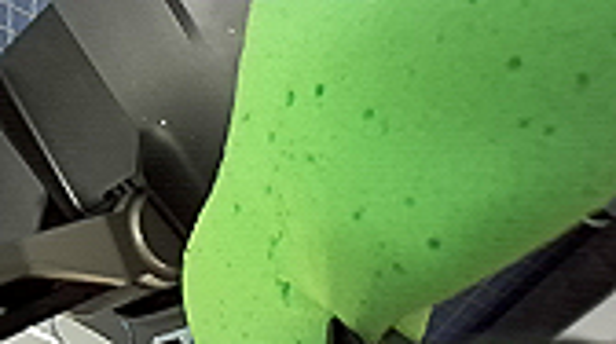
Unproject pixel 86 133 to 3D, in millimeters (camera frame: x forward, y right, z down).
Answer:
(438, -293, -57)

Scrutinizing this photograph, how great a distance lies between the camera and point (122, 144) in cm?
42.9

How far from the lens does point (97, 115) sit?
0.428 m

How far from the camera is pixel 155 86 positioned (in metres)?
0.398

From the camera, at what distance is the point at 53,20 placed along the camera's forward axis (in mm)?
388

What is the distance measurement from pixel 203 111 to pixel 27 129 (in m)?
0.276

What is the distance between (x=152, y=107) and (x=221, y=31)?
132mm

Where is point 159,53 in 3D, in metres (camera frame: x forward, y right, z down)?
(0.380, -0.166, -0.145)

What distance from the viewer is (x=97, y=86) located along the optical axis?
415 millimetres

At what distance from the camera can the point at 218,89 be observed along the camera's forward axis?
39.5cm

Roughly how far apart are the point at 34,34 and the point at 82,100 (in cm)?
9.2

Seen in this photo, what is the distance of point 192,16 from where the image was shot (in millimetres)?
362

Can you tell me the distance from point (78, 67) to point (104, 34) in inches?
3.00

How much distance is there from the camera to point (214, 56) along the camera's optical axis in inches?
14.99

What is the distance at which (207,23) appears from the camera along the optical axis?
0.367 m

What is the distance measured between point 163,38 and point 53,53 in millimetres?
161

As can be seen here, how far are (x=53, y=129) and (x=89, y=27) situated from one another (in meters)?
0.175

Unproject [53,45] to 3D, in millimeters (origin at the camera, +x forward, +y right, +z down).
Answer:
(403, -312, -164)
